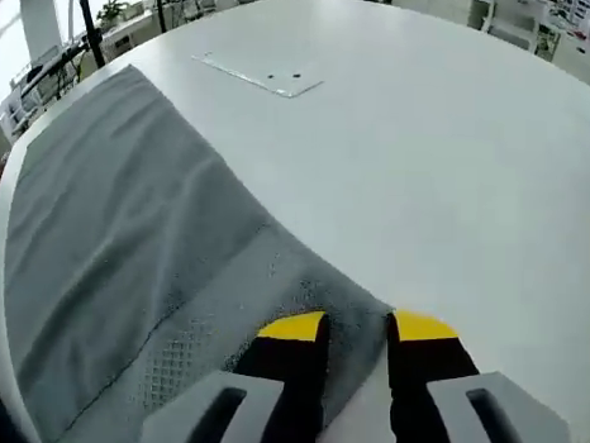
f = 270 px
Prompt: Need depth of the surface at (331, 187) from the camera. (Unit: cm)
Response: The surface at (331, 187) sits about 18.6 cm away.

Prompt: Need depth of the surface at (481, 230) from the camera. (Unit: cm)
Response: The surface at (481, 230) sits about 14.8 cm away.

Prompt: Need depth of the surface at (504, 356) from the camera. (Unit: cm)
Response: The surface at (504, 356) sits about 10.1 cm away.

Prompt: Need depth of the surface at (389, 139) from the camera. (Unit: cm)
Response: The surface at (389, 139) sits about 20.8 cm away.

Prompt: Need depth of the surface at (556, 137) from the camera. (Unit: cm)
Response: The surface at (556, 137) sits about 18.9 cm away.

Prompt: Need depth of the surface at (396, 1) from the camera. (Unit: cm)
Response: The surface at (396, 1) sits about 175.0 cm away.

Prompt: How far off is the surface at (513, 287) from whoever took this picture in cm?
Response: Roughly 12.2 cm from the viewpoint.

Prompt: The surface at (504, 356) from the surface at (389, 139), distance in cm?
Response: ~18.7 cm

